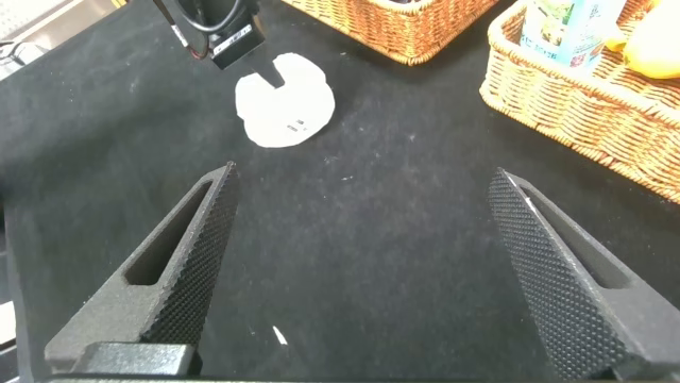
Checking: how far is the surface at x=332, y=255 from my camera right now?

29.0 cm

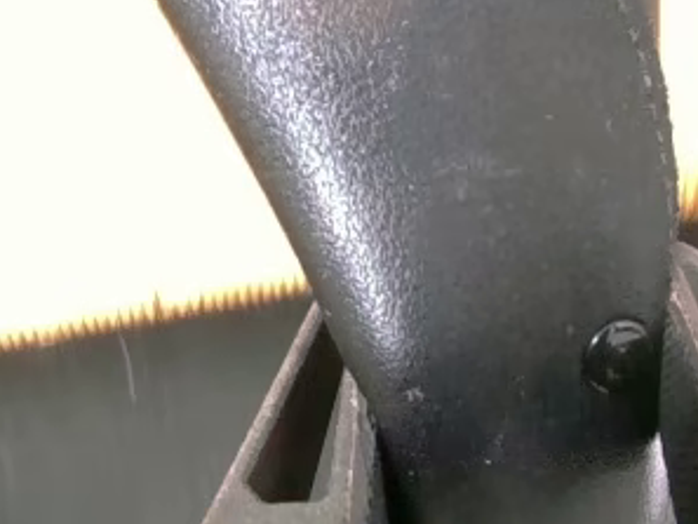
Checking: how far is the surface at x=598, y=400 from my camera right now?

9.7 cm

